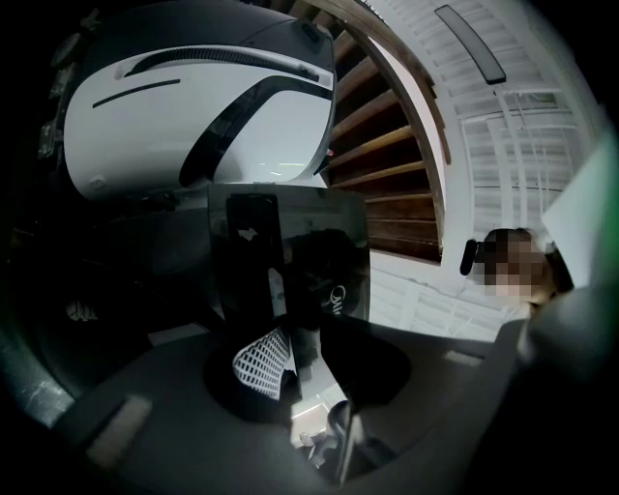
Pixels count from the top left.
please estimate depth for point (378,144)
About 3.4 feet.
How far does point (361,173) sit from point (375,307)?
Close to 7.4 feet.
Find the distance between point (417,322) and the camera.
About 5.5 feet.
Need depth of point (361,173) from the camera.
Maybe 4.6 feet.
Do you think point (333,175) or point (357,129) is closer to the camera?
That would be point (357,129).
